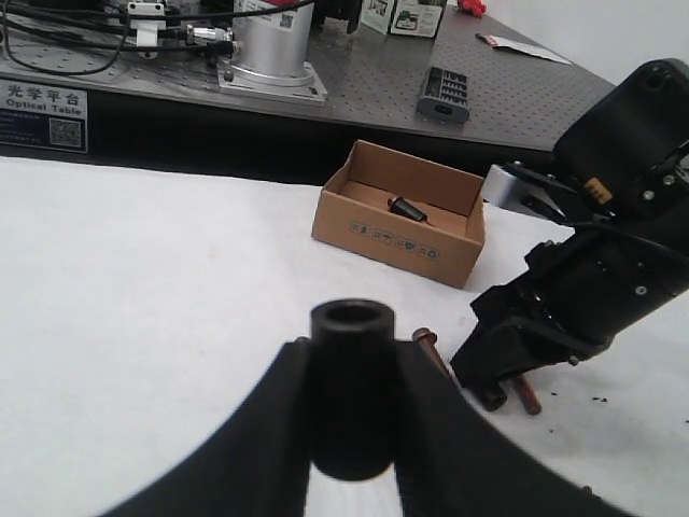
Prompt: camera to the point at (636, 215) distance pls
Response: Looks like 11.5 inches.

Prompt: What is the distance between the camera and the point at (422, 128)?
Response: Depth: 25.8 inches.

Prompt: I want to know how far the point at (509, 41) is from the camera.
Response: Close to 53.3 inches.

